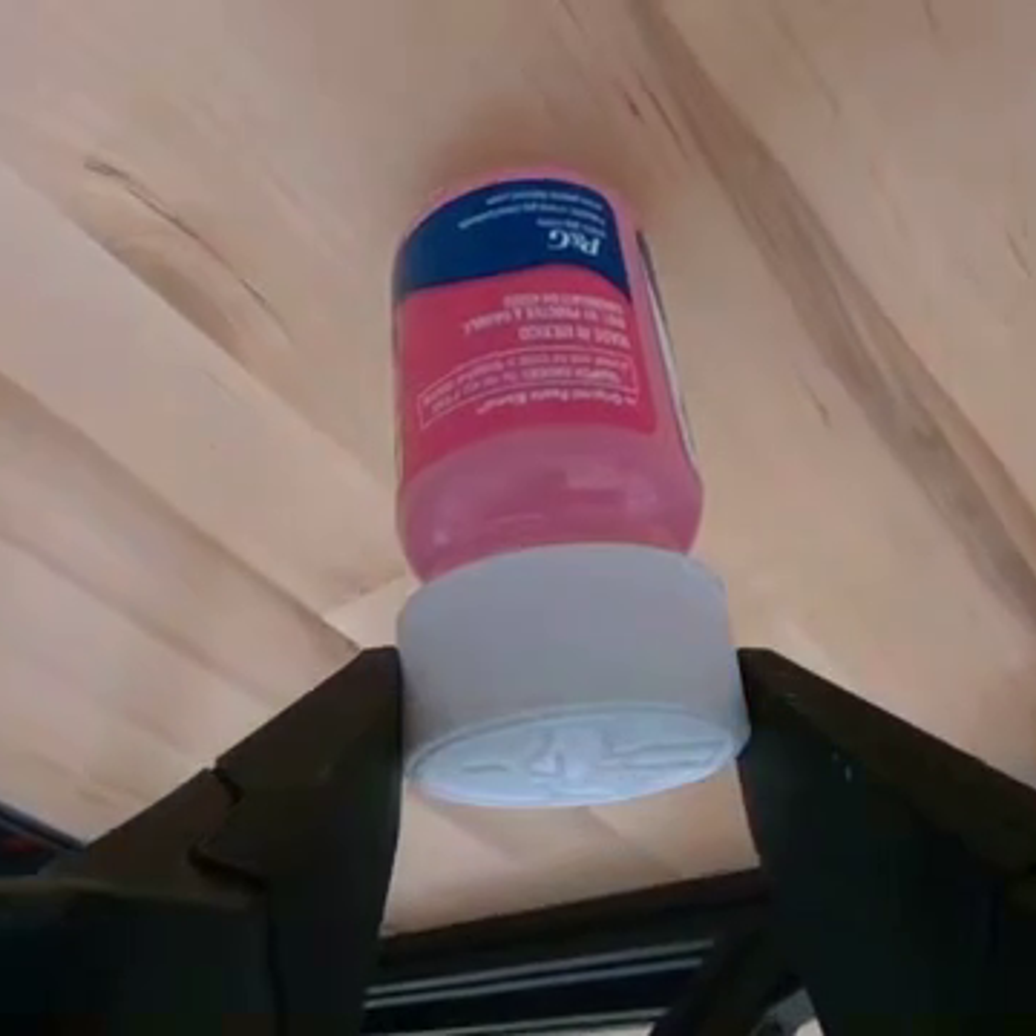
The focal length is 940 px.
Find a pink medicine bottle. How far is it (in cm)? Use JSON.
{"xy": [565, 643], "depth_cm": 8.9}
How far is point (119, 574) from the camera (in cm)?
21.8
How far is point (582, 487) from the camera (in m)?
0.10
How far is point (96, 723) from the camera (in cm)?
27.4
